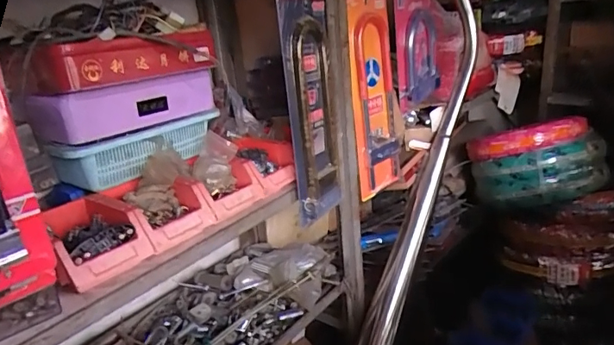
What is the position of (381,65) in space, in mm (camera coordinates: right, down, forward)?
(167, -238, 1074)

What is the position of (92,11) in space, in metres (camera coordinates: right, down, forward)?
(-0.327, -0.245, 0.732)

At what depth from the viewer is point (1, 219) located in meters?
0.443

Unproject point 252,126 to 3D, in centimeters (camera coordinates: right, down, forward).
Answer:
(-10.8, -9.1, 94.5)

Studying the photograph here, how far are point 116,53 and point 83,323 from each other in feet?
1.165

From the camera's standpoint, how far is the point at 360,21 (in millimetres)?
1006

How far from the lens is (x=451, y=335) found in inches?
52.79

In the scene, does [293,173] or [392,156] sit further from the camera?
[392,156]

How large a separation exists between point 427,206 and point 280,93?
1.418 feet

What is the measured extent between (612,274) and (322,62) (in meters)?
1.083

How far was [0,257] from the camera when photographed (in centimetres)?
44.8

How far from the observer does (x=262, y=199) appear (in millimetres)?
798

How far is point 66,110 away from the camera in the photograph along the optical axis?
670 millimetres

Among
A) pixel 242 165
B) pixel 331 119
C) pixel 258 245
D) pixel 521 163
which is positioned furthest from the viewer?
pixel 521 163

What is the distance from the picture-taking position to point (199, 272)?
110.6cm

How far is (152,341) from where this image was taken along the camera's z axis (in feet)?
2.857

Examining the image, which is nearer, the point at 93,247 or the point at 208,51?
the point at 93,247

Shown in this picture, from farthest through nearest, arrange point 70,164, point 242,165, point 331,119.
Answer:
point 331,119
point 242,165
point 70,164

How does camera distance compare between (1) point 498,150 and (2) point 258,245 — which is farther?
(1) point 498,150

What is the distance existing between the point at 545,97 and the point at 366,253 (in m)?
0.956

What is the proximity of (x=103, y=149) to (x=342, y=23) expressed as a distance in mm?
498

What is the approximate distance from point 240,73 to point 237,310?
0.568 m

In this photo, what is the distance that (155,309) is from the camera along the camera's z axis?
1.006 m
